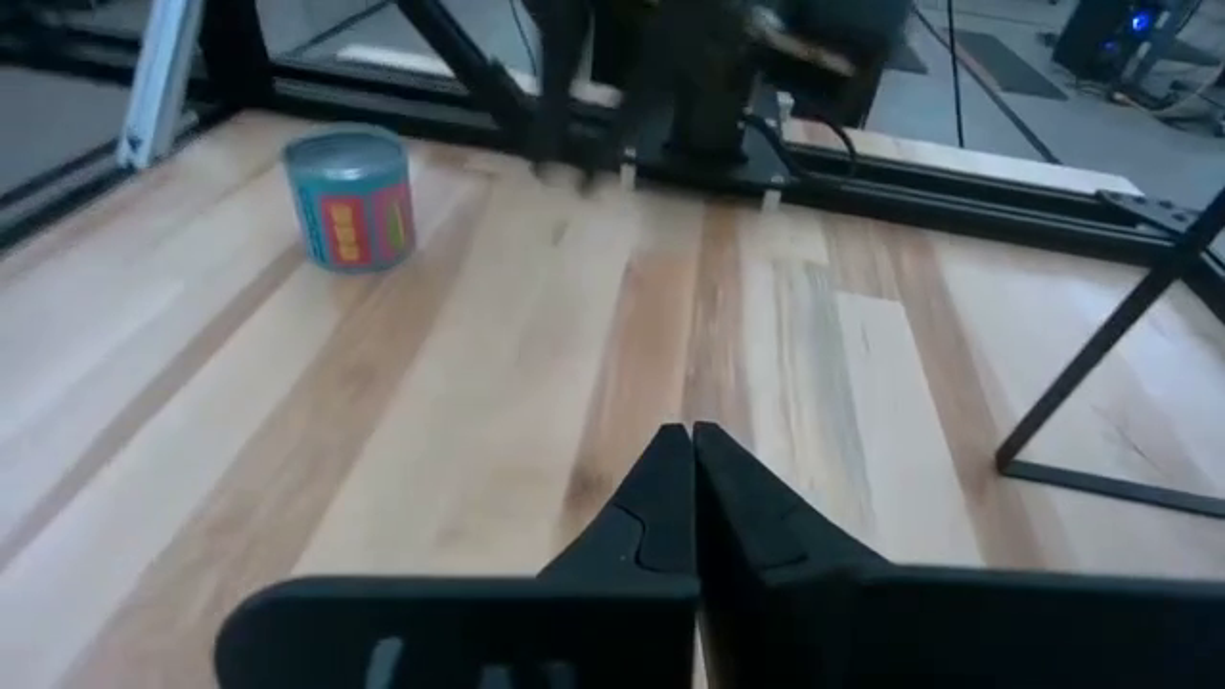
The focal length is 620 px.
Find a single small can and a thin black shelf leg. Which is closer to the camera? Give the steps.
Single small can: at (353, 198), depth ≈ 32.6 cm
Thin black shelf leg: at (1093, 353), depth ≈ 24.5 cm
Compare the depths: 24.5 < 32.6
Closer: thin black shelf leg
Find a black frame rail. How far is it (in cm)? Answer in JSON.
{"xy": [919, 188], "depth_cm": 49.6}
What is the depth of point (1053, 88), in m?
3.22
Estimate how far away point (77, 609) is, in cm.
20.3
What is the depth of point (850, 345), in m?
0.35
